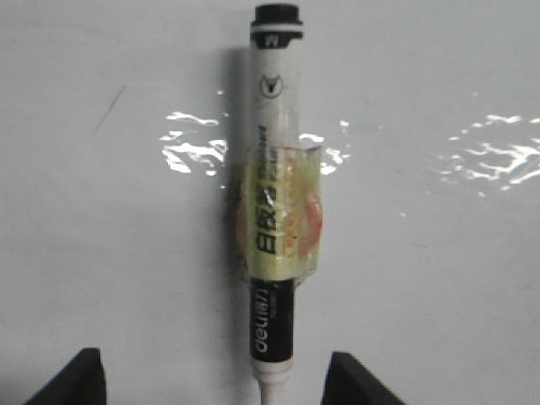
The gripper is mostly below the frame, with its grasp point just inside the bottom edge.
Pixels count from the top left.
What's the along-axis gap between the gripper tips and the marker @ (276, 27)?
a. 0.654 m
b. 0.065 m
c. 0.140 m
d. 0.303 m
b
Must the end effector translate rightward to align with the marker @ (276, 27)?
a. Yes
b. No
a
